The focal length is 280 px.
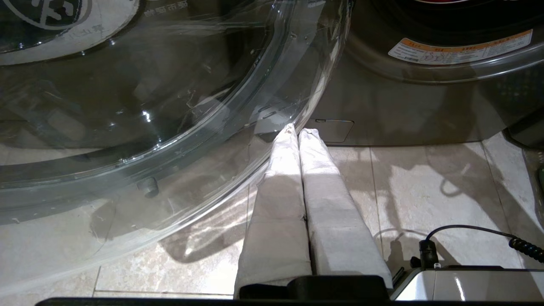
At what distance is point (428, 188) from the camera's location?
0.75 metres

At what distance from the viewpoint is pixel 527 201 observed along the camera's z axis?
2.419 feet

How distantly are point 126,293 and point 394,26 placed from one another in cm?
76.7

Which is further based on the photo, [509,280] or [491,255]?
[491,255]

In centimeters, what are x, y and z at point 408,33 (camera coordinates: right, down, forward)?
(22.9, -20.7, 46.8)

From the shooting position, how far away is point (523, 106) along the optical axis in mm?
640

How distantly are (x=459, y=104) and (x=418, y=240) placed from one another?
0.34m

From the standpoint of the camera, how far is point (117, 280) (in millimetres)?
637

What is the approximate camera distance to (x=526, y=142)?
0.78 m

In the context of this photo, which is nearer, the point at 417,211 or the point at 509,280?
the point at 509,280

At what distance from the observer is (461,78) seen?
0.53 meters

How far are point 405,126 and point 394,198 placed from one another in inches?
7.50

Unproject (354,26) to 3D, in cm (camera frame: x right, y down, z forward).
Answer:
(13.2, -21.2, 45.2)

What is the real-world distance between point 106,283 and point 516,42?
0.96 m

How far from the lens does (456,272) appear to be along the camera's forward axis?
424 millimetres

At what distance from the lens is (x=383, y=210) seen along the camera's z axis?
71.9 cm

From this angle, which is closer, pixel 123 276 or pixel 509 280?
pixel 509 280

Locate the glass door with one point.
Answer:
[140,106]
